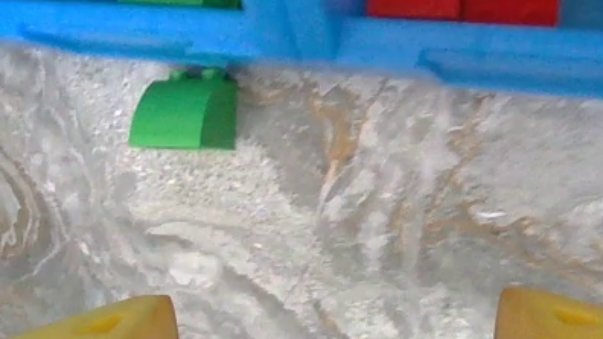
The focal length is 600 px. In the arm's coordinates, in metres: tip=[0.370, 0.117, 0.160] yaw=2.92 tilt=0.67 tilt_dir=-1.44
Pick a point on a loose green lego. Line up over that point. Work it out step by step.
Loose green lego: pixel (185, 113)
Where the gripper would land: (435, 250)
Error right in the image ≈ -0.090 m
Error up in the image ≈ 0.055 m
Image right, in the arm's axes = (cos(yaw), sin(yaw)) = (cos(2.92), sin(2.92)) = (-0.976, 0.220)
Image up, in the arm's axes = (-sin(yaw), cos(yaw)) = (-0.220, -0.976)
Move = error right * image right + error up * image up = -0.090 * (-0.976, 0.220) + 0.055 * (-0.220, -0.976) = (0.076, -0.073) m
Goal = tip + move = (0.370, 0.117) + (0.076, -0.073) = (0.446, 0.044) m
Length of the move = sqrt(0.076^2 + (-0.073)^2) = 0.105 m
Lined up already (within 0.02 m)? 0.105 >= 0.02, so no
